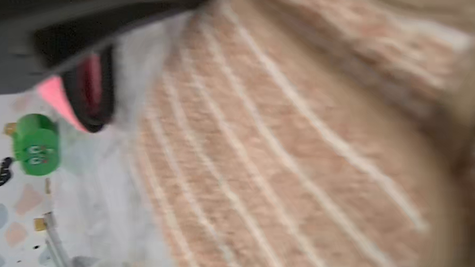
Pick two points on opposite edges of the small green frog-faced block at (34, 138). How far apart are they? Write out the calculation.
Real span ~ 6.8 cm
Edge pixels: (33, 113), (37, 175)
Span in the image = sqrt((37 - 33)**2 + (175 - 113)**2) = 62 px
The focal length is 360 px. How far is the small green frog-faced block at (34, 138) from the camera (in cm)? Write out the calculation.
Depth = focal length * real span / span in the image = 360 * 6.8 / 62 = 39.5 cm
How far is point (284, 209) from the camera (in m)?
0.094
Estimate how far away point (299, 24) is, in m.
0.085
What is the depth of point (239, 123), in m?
0.103
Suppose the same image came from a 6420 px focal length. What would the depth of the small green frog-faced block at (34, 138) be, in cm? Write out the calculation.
Depth = focal length * real span / span in the image = 6420 * 6.8 / 62 = 704.1 cm
